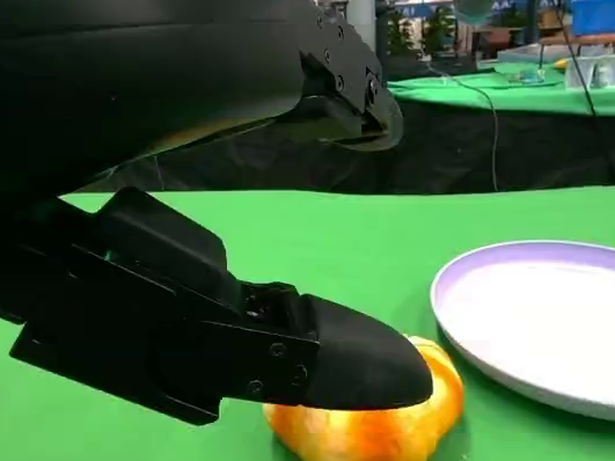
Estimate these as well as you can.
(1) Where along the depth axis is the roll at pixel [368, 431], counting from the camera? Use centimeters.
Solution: The camera is 20.5cm from the roll at pixel [368, 431].
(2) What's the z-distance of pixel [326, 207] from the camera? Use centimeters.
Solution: Maybe 60.8cm.
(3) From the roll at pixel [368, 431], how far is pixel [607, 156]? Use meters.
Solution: Best guess: 0.911m.
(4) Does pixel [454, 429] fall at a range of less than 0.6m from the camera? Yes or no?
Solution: yes
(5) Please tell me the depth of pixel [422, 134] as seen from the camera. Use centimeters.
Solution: 94.4cm, roughly.
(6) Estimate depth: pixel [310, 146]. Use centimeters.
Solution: The camera is 100.2cm from pixel [310, 146].
